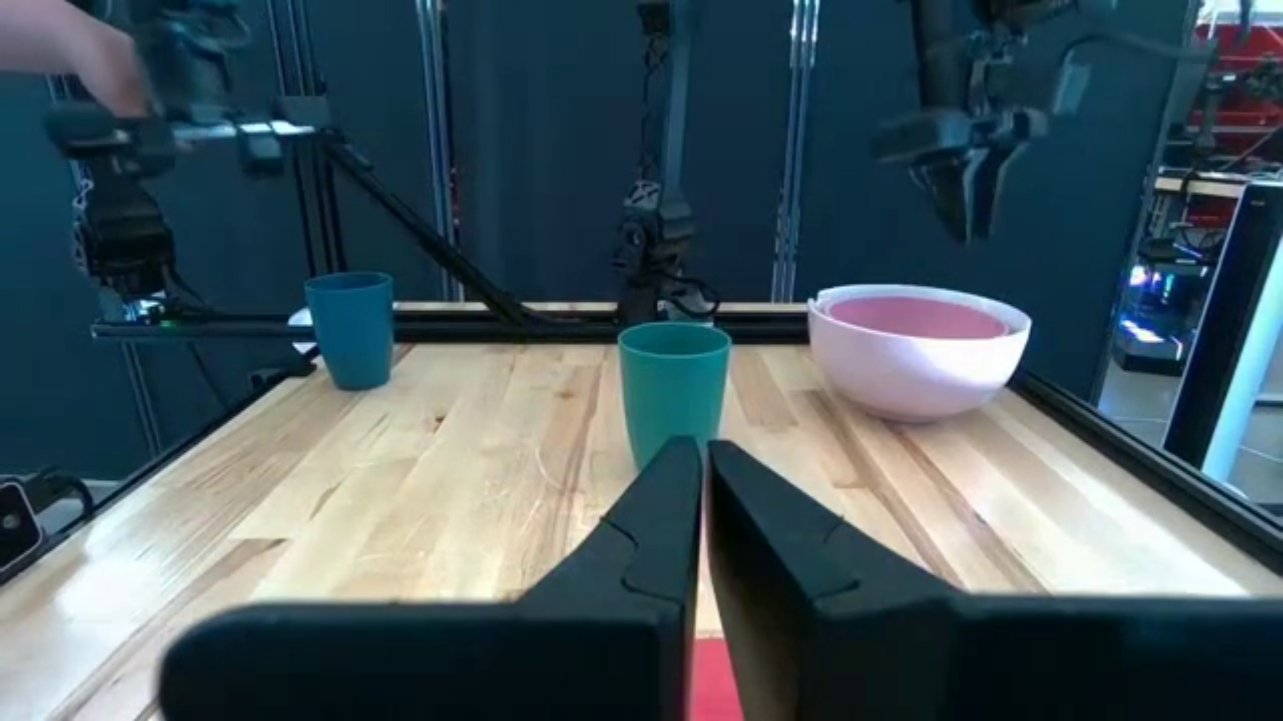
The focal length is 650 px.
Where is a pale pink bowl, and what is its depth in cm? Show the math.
Location: (915, 347)
Endpoints: (811, 344), (1016, 363)
Size in the image = sqrt((1016 - 811)^2 + (363 - 344)^2) = 206 px
Physical size ≈ 16.7 cm
Distance = focal length * physical size / size in the image = 650 * 16.7 / 206 = 52.7 cm
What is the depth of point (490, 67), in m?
1.738
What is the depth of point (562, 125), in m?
1.772
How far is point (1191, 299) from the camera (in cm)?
319.5
